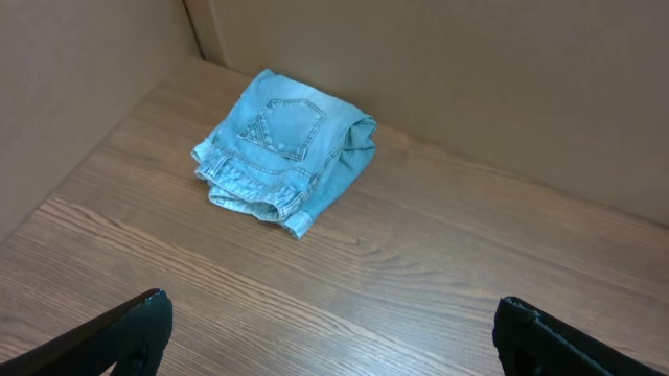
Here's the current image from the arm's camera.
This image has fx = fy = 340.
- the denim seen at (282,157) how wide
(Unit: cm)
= 24.1
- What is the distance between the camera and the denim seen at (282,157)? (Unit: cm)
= 56.4
